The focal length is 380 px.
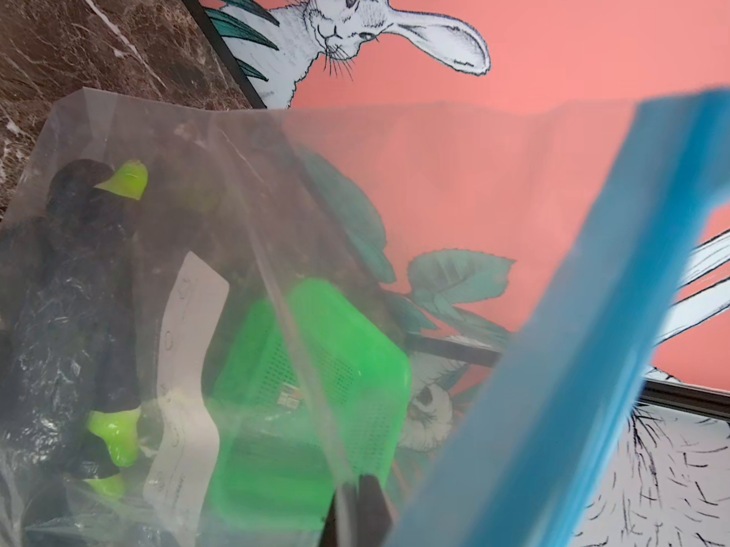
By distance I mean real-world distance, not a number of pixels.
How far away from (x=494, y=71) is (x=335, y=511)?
0.42m

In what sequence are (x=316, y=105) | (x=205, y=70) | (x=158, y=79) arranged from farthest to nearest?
1. (x=316, y=105)
2. (x=205, y=70)
3. (x=158, y=79)

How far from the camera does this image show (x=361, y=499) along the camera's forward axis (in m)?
0.08

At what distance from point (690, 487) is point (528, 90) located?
63.7 centimetres

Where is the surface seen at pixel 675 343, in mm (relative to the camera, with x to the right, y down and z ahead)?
(485, 103, 601)

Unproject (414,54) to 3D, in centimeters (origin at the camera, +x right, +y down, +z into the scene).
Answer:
(5.3, -21.9, 41.2)

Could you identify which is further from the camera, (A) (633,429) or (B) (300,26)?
(A) (633,429)

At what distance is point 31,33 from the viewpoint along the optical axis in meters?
0.30

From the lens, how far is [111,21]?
346 mm

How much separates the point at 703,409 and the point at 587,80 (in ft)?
1.96

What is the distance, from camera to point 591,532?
61.7 cm

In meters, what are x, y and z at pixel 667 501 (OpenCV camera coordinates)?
(0.479, 0.339, 0.605)

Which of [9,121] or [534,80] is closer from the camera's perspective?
[9,121]

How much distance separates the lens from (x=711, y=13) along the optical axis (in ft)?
0.97

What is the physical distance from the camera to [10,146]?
29.3cm

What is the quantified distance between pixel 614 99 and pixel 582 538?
2.049ft

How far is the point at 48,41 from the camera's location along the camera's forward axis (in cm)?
30.9

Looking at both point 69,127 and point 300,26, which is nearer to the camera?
point 69,127

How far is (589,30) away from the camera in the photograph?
33.6 centimetres

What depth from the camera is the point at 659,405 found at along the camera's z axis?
2.246ft

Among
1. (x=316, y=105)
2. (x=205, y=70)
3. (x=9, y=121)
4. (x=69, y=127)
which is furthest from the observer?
(x=316, y=105)

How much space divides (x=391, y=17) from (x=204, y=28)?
0.682 ft

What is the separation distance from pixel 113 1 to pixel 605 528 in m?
0.92
